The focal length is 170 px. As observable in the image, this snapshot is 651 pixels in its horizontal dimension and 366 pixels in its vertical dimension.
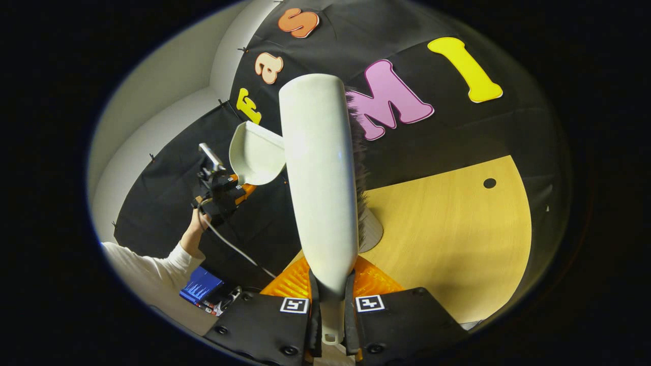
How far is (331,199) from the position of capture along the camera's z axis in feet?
0.255
